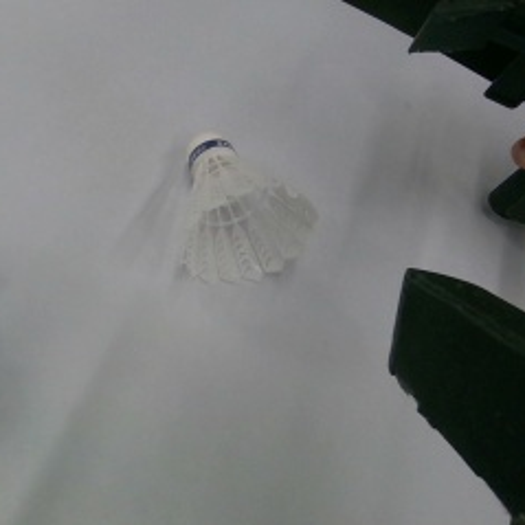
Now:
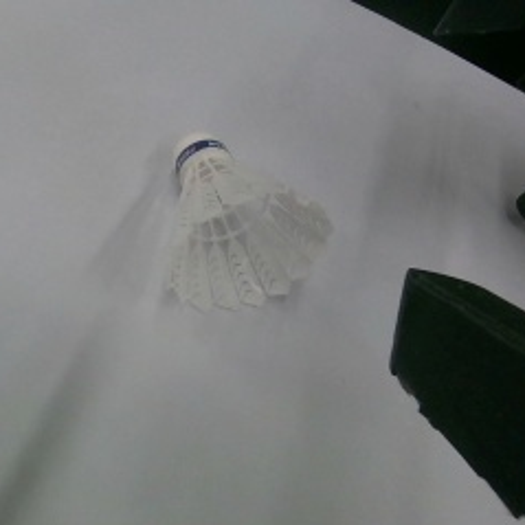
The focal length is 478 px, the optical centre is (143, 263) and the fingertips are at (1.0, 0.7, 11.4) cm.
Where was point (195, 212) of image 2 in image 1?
[204, 201]
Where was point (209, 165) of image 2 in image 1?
[217, 162]
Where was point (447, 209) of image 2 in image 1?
[426, 200]
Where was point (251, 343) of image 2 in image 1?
[250, 312]
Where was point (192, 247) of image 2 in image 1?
[201, 230]
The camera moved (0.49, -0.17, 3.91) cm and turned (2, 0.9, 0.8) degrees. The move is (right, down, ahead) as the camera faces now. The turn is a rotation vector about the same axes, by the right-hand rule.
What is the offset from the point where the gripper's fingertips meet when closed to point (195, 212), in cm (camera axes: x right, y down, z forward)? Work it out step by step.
Same point in image 1: (204, 201)
Lens distortion: small
Without the rotation = (204, 201) rotated by (-2, -0.9, -0.8) degrees = (195, 217)
Disparity in y = 217 - 212 = 5 px, too small to triangulate
Depth ≈ 20.2 cm
Right of the camera = (x - centre x) × depth / focal length = (195 - 143) × 20.2 / 478 = 2.2 cm
Down from the camera = (y - centre y) × depth / focal length = (212 - 263) × 20.2 / 478 = -2.2 cm
Offset = (right, down, depth) - fingertips = (2.2, -2.2, 20.2) - (1.0, 0.7, 11.4) = (1.2, -2.9, 8.8) cm
Would the fingertips close on that exact spot? no
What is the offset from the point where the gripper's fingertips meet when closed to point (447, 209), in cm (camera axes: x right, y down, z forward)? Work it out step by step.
Same point in image 1: (426, 200)
Lens distortion: small
Without the rotation = (426, 200) rotated by (-2, -0.9, -0.8) degrees = (414, 214)
Disparity in x = 414 - 447 = -33 px
Pixels from centre = 414 - 143 = 271 px
Depth = (focal length × move right - pixels from centre × move ahead) / disparity = (478 × 0.49 - 271 × 3.91) / (-33) = (234.22 - 1059.61) / (-33) = -825.39 / (-33) = 25.0 cm
Right of the camera = (x - centre x) × depth / focal length = (447 - 143) × 25.0 / 478 = 15.9 cm
Down from the camera = (y - centre y) × depth / focal length = (209 - 263) × 25.0 / 478 = -2.8 cm
Offset = (right, down, depth) - fingertips = (15.9, -2.8, 25.0) - (1.0, 0.7, 11.4) = (14.9, -3.5, 13.6) cm
Would the fingertips close on that exact spot? no
